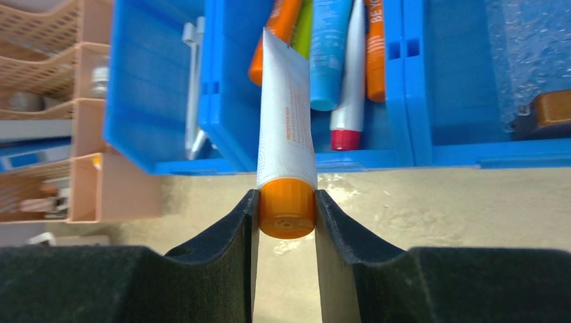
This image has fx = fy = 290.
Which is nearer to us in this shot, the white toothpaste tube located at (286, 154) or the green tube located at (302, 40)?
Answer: The white toothpaste tube.
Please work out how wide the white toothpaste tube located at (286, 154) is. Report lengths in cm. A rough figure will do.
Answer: 3 cm.
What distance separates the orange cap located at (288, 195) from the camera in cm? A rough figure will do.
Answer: 13 cm.
